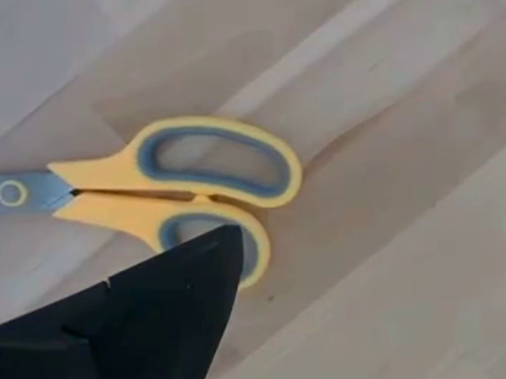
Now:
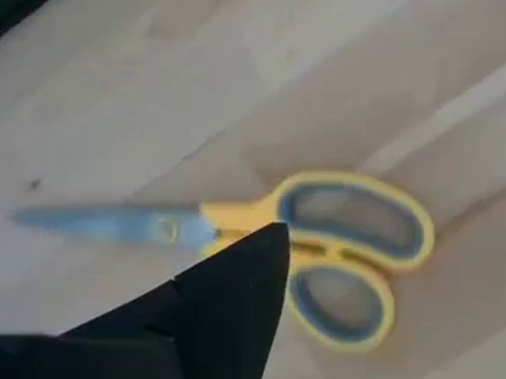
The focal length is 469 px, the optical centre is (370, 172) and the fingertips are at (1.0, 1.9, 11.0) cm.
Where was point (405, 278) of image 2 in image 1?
[277, 215]
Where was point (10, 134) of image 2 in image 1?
out of view
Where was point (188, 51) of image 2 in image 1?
out of view
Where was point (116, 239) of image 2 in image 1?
out of view
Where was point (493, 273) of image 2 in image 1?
[361, 199]
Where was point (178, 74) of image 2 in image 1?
[4, 24]
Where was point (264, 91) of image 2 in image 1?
[108, 38]
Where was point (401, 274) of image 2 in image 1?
[271, 209]
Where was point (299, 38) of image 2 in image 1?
out of view
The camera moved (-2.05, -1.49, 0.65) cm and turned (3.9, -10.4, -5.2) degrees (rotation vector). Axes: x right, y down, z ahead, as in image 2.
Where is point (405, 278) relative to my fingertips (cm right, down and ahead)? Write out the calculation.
In image 1: (277, 215)
Lens distortion: small
With the camera's turn undone = (277, 215) rotated by (-3.9, 10.4, 5.2) degrees = (358, 242)
Shift in x = 358 - 405 = -47 px
Pixels from centre = 358 - 370 = -12 px
Depth = (focal length * move right - pixels from centre * move ahead) / shift = (469 * (-2.05) - (-12) * 0.65) / (-47) = (-961.45 - (-7.8)) / (-47) = -953.65 / (-47) = 20.3 cm
Right of the camera = (x - centre x) * depth / focal length = (405 - 370) * 20.3 / 469 = 1.5 cm
Down from the camera = (y - centre y) * depth / focal length = (278 - 172) * 20.3 / 469 = 4.6 cm
From the fingertips = (right, down, depth) - fingertips = (1.5, 4.6, 20.3) - (1.0, 1.9, 11.0) = (0.5, 2.7, 9.3) cm
If I closed now, would that point be between the fingertips? no
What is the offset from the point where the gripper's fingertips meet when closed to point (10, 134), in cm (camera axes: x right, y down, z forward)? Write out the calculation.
In image 1: out of view, so can't triangulate
Depth ≈ 21.9 cm
Right of the camera ≈ -17.0 cm
Down from the camera ≈ -1.8 cm
From the fingertips = (right, down, depth) - fingertips = (-17.0, -1.8, 21.9) - (1.0, 1.9, 11.0) = (-18.0, -3.7, 10.9) cm
If I closed now, would that point be between the fingertips? no
